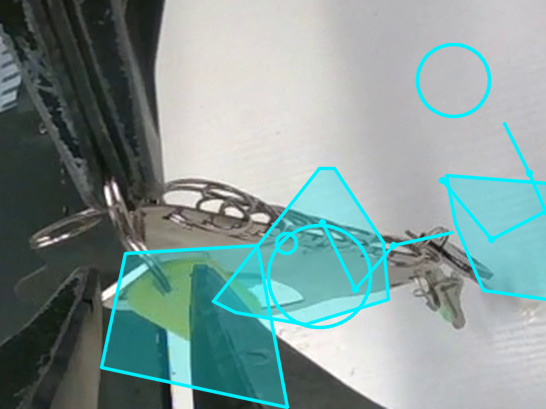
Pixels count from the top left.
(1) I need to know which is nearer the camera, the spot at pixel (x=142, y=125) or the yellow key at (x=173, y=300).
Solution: spot at pixel (x=142, y=125)
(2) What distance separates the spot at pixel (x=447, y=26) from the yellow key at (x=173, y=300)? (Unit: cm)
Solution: 27.6
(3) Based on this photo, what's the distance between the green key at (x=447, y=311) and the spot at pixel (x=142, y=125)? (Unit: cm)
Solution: 25.2
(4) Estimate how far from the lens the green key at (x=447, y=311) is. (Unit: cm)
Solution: 35.9
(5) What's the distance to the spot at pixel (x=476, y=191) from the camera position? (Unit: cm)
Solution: 37.4
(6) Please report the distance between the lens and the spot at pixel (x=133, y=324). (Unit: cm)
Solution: 43.3
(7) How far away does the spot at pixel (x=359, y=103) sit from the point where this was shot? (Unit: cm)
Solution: 40.8
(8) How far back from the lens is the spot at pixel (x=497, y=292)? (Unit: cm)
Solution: 36.0
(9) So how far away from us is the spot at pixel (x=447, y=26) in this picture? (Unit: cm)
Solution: 39.9
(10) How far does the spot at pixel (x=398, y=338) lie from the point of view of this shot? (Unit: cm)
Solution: 37.2
